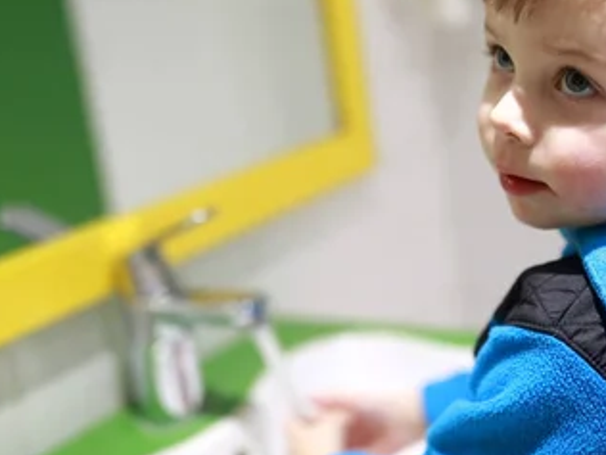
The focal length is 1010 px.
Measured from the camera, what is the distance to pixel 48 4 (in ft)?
3.99

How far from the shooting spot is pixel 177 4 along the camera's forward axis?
1242 mm

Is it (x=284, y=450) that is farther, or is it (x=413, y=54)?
(x=413, y=54)

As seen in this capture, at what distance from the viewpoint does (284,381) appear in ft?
3.28

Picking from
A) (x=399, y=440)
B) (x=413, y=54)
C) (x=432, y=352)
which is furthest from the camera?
(x=413, y=54)

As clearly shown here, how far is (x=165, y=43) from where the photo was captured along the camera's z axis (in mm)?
1239

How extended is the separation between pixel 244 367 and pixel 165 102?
1.13ft

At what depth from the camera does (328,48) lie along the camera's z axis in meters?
1.30

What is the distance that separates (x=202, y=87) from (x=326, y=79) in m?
0.16

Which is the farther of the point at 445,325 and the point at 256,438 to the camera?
the point at 445,325

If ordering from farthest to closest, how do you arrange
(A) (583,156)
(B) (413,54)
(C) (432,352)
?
(B) (413,54), (C) (432,352), (A) (583,156)

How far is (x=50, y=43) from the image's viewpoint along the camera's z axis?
4.02ft

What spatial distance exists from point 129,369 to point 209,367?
0.11 m

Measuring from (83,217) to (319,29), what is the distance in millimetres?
381

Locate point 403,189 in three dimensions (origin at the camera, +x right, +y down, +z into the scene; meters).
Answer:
(0.14, -0.05, 1.38)

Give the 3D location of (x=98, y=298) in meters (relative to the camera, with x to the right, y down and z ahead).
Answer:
(-0.20, 0.07, 1.02)

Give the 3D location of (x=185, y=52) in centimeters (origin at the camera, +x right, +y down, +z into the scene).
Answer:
(-15, -22, 125)

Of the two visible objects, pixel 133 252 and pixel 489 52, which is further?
pixel 133 252

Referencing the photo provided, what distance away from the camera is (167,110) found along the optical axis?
4.09ft

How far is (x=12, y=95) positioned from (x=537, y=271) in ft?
2.53

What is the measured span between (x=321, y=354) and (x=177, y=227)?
252 millimetres

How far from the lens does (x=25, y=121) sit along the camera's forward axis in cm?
122

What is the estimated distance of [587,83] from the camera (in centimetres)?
62
